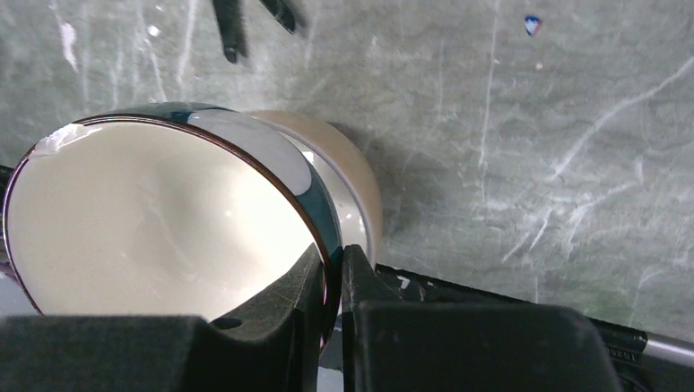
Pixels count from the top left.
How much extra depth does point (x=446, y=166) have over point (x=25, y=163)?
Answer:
9.2 centimetres.
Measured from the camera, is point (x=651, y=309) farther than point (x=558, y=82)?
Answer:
Yep.
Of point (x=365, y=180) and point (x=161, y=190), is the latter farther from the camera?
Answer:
Nope.
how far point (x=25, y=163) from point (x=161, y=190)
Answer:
4.0 centimetres.
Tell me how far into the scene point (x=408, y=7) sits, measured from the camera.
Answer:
18.0 centimetres.
